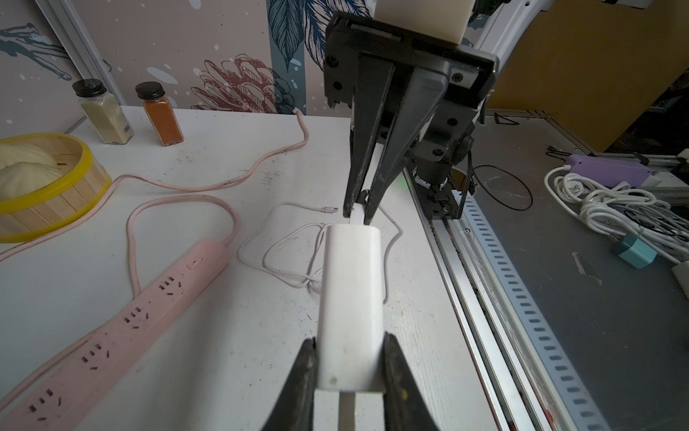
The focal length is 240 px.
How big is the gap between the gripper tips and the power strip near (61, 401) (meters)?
0.314 m
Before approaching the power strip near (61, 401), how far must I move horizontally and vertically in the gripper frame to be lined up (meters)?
left 0.262 m, down 0.162 m
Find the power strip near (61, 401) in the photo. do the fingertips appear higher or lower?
higher
